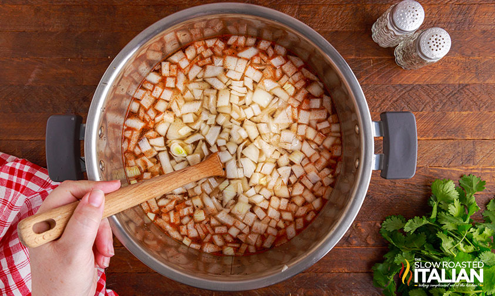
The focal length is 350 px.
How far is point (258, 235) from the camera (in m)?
0.406
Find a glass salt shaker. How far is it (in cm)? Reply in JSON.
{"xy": [423, 48], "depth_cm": 38.5}
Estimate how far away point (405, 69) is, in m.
0.427
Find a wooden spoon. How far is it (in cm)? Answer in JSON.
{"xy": [117, 200], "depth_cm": 29.6}
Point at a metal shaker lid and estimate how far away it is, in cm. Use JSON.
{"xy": [433, 43], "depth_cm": 38.6}
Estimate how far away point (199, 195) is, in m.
0.402
